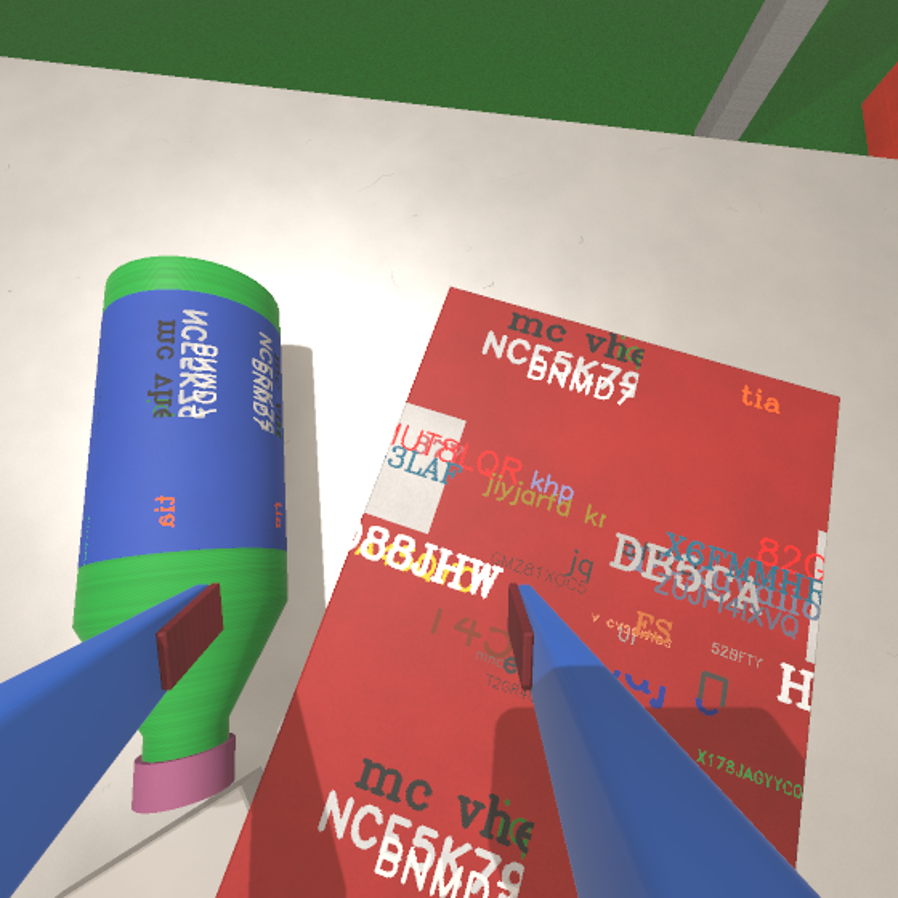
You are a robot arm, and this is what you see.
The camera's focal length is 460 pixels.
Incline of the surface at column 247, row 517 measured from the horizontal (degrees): 58
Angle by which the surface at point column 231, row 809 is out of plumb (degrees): 90
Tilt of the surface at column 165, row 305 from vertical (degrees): 80
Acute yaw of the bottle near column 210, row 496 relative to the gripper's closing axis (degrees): 82
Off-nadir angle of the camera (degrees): 17
